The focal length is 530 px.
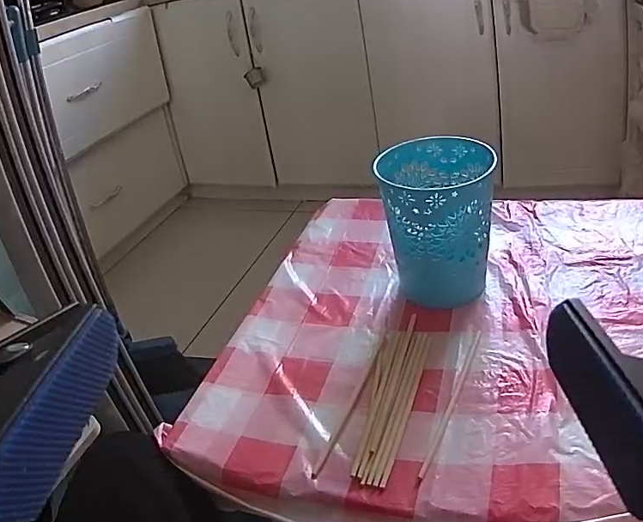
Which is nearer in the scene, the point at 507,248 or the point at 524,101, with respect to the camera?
the point at 507,248

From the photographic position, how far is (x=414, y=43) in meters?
1.352

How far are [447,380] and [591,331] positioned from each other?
1.337 feet

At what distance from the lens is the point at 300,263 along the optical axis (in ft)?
2.309

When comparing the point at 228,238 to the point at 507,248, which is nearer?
the point at 507,248

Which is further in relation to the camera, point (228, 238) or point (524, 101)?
point (228, 238)

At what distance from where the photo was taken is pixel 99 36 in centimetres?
134.7

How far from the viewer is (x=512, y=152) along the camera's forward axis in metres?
1.434

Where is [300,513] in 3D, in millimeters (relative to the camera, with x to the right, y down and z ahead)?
(-18, 210, 400)

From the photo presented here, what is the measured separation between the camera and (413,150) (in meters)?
0.595

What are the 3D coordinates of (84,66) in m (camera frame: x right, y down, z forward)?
(-0.681, -0.526, 1.319)

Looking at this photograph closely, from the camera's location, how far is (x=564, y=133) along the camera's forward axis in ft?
4.399

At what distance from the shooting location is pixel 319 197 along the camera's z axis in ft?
5.779

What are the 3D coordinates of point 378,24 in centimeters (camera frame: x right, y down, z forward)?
(15.8, -65.1, 135.6)

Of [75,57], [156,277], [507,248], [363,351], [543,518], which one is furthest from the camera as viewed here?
[156,277]

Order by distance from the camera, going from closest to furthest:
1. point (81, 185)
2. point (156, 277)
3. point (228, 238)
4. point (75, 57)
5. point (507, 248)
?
point (507, 248) < point (75, 57) < point (81, 185) < point (156, 277) < point (228, 238)

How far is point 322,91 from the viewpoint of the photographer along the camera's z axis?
1.530 m

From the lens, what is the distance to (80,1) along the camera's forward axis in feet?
6.120

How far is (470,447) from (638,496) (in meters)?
0.362

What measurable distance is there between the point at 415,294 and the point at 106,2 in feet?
6.374

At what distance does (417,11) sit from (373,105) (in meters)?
0.312

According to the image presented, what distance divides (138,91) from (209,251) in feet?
1.856

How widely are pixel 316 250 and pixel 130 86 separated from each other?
3.689 ft
